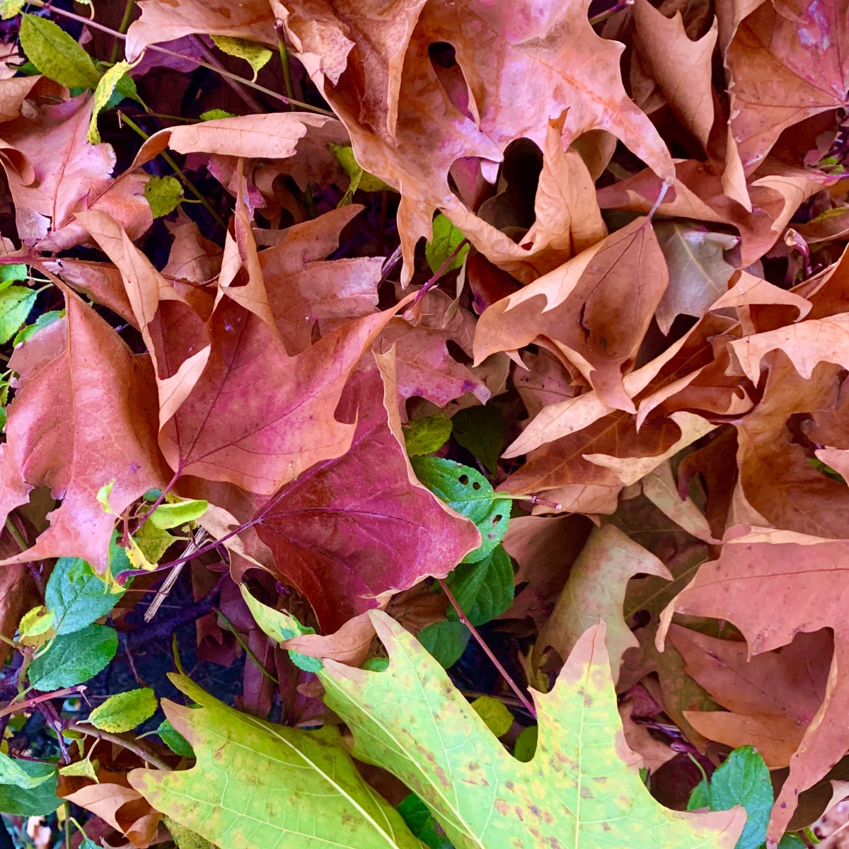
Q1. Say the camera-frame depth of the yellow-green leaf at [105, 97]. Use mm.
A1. 388 mm.

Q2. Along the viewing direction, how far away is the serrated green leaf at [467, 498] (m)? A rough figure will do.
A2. 0.42 m.

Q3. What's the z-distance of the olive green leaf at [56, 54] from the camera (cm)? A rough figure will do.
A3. 40 cm.

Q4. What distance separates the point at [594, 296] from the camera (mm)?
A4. 409 mm.

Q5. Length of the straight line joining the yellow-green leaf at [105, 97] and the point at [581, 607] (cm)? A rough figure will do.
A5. 29 cm.

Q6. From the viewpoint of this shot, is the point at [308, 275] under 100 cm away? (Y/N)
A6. Y.

